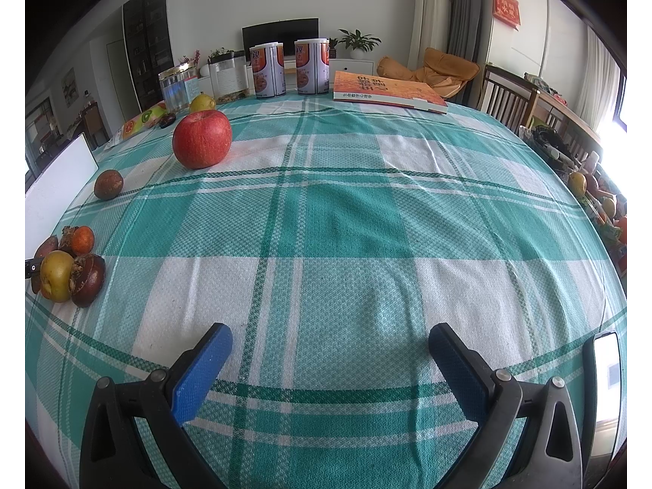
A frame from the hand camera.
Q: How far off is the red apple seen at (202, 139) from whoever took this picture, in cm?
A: approx. 17.2 cm
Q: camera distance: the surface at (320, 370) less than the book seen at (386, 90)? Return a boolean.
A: true
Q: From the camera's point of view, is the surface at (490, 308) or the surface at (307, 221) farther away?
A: the surface at (307, 221)
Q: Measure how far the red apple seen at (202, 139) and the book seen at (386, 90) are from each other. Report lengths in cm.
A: approx. 31.9 cm
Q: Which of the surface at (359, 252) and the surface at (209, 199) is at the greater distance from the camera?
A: the surface at (209, 199)
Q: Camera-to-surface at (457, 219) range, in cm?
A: approx. 15.9 cm
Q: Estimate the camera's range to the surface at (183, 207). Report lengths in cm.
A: approx. 17.0 cm
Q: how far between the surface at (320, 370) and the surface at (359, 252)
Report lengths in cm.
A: approx. 7.3 cm
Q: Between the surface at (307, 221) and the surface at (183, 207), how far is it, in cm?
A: approx. 11.6 cm
